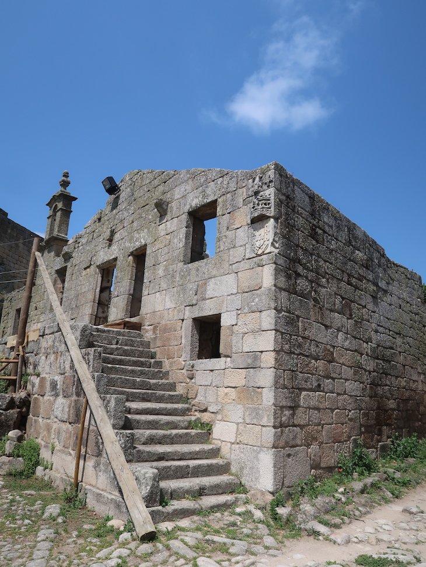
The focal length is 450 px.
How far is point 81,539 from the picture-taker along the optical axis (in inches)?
158

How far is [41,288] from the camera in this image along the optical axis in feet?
44.0

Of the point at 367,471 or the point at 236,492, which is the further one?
the point at 367,471

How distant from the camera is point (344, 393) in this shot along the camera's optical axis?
6.57 metres

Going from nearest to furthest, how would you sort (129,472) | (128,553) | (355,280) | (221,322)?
(128,553) < (129,472) < (221,322) < (355,280)

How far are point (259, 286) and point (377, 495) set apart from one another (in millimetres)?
3062

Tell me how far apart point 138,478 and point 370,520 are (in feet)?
8.63

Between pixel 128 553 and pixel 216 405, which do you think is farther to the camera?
pixel 216 405

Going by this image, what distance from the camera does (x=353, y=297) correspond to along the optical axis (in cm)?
721

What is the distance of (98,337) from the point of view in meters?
6.89

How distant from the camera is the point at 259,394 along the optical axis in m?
5.36

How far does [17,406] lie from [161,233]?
381 centimetres

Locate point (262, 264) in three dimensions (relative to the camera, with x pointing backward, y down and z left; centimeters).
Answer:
(-580, -25, -64)

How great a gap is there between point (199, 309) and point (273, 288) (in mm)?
1471

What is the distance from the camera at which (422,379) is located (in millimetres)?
9305

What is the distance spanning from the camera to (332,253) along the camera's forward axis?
22.6 ft

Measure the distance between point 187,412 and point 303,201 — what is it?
3408 mm

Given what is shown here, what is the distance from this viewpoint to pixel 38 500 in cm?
508

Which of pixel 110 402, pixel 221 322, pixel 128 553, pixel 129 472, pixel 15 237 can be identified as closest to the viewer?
pixel 128 553

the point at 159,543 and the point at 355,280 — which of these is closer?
the point at 159,543

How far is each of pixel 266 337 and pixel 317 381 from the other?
113 cm

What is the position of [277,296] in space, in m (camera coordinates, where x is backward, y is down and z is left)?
(-5.60, 0.16, -0.80)

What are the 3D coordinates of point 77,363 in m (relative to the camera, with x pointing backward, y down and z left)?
(-5.70, 1.02, 1.72)
